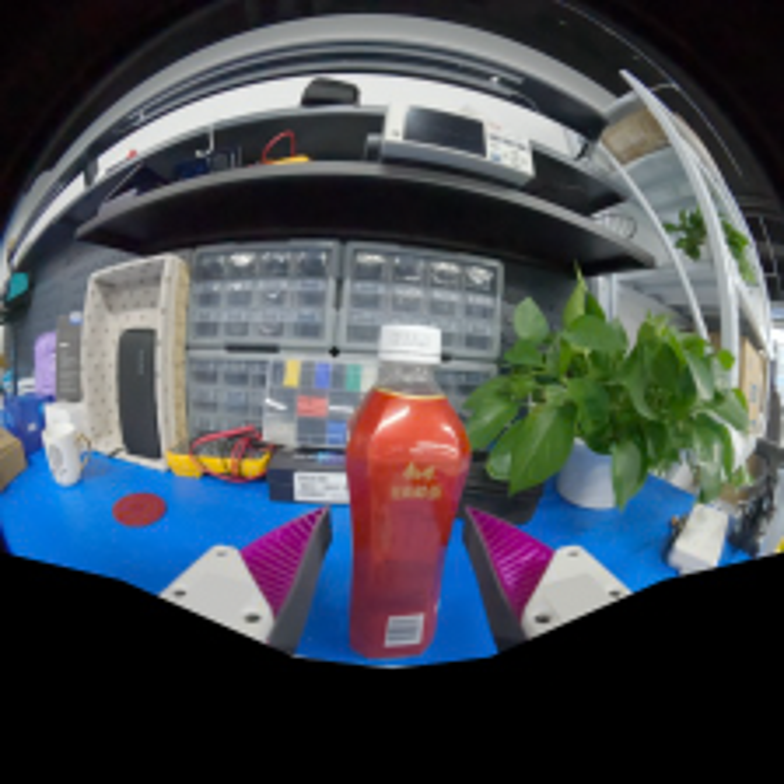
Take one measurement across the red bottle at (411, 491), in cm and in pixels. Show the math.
Real size ≈ 5.1 cm
Endpoints: (351, 491), (460, 491)
Size in the image = 460 - 351 = 109 px
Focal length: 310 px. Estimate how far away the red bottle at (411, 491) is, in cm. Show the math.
Distance from the camera = focal length * real size / size in the image = 310 * 5.1 / 109 = 14.5 cm
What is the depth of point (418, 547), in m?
0.136
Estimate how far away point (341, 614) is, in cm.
19.8
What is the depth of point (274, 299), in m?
0.465
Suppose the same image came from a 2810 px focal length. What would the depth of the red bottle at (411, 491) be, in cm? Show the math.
Distance from the camera = focal length * real size / size in the image = 2810 * 5.1 / 109 = 131.5 cm
